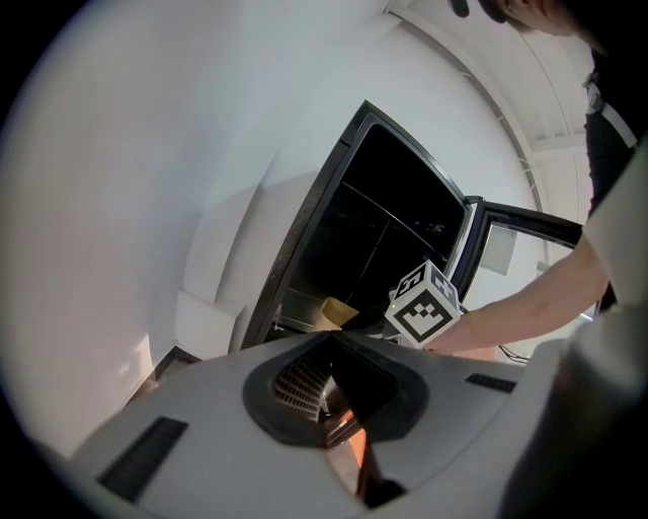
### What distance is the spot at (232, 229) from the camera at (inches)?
18.2 in

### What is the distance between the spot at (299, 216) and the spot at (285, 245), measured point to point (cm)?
4.8 cm

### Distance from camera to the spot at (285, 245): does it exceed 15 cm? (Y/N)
Y

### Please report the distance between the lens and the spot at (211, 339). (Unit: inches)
19.1 in

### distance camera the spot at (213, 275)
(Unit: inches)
18.6 in

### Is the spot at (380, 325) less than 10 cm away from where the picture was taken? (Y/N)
N

